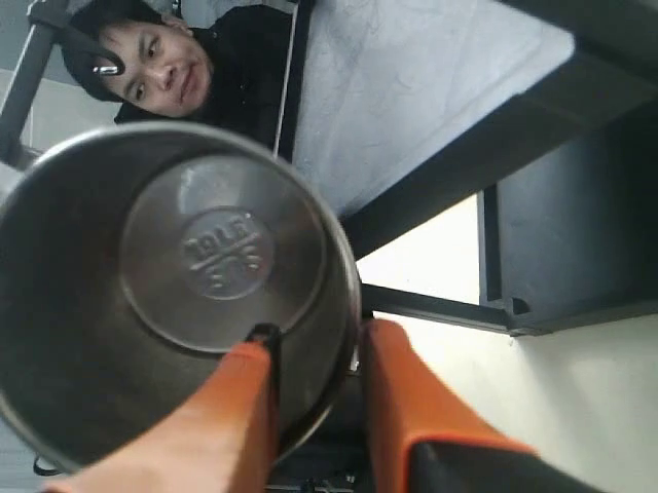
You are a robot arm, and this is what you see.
The distance from the camera to pixel (623, 442) is 26 centimeters.
Pixel (623, 442) lies at a distance from pixel (592, 162) of about 15 centimeters.
By my estimate, pixel (592, 162) is 30 centimeters from the camera.
The camera sees pixel (387, 470) at a depth of 9 centimeters.
The image puts pixel (610, 107) at a depth of 10 centimeters.
Pixel (653, 190) has a depth from the camera of 26 centimeters.
The scene depth at pixel (638, 269) is 26 centimeters.
